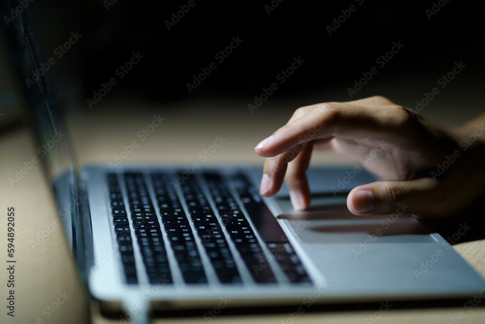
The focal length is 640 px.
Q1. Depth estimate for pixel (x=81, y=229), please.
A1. 394 mm or so.

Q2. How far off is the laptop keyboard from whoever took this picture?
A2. Depth: 395 mm.

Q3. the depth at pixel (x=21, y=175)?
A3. I'd say 443 mm.

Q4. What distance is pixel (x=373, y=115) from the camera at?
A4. Depth: 420 mm.

